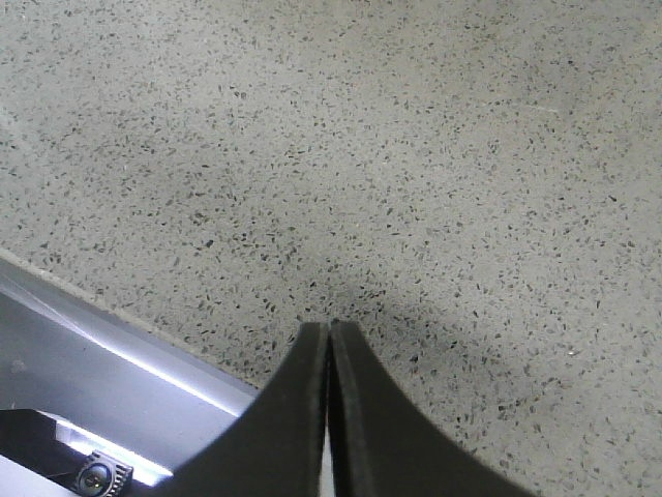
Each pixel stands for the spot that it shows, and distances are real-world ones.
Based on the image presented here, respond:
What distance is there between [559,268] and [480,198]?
47 millimetres

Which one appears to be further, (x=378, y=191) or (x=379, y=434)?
(x=378, y=191)

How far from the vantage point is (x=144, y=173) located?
0.231 m

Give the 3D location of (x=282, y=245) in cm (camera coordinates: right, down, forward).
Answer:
(-2.0, 0.4, 22.2)

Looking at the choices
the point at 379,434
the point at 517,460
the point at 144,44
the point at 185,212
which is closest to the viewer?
the point at 379,434

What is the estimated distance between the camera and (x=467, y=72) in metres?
0.274

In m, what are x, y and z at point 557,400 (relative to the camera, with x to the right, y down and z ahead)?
(0.092, 0.066, 0.207)

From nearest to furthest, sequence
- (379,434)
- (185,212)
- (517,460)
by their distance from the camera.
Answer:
(379,434) < (517,460) < (185,212)

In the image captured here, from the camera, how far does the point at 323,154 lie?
0.801ft

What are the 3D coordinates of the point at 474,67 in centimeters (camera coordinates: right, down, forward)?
(7.9, -9.1, 27.6)

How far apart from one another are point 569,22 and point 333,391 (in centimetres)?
28.8

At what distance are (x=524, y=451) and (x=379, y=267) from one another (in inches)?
3.57

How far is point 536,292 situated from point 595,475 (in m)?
0.073

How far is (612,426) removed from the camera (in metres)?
0.205

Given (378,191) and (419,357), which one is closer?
(419,357)

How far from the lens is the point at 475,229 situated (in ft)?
0.771

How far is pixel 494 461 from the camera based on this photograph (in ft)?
0.638

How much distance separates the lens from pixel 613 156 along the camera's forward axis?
260mm

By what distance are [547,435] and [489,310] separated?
0.052 meters

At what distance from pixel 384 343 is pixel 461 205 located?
7.7 cm

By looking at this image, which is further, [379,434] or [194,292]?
[194,292]

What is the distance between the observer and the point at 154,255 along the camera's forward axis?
0.215 m

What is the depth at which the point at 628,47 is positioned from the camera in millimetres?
294
